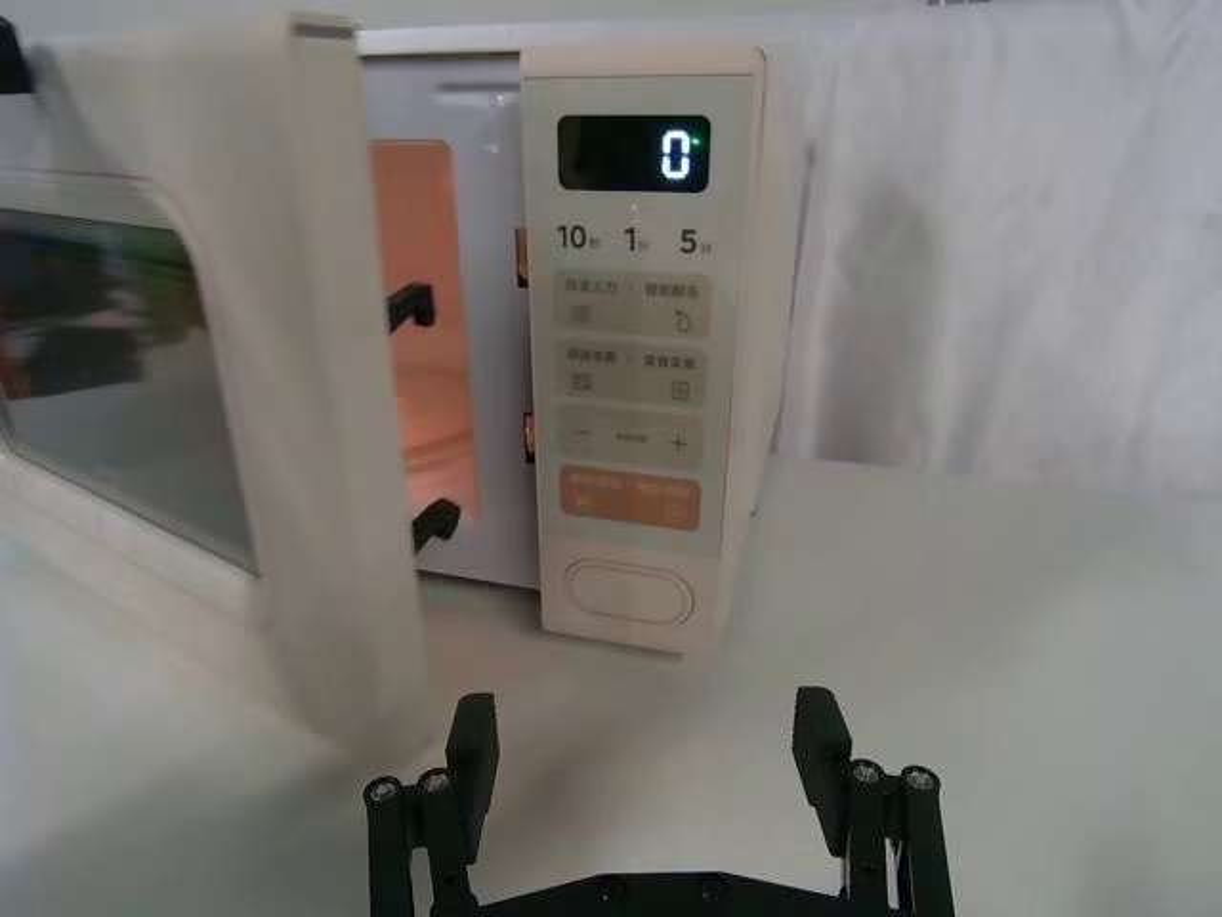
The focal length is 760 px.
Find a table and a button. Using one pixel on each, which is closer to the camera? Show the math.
Table: at (991, 629), depth ~ 37.3 cm
Button: at (629, 593), depth ~ 32.6 cm
Compare the depths: 32.6 < 37.3
Closer to the camera: button
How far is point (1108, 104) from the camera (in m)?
0.491
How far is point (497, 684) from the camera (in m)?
0.334
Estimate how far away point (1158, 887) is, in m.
0.249
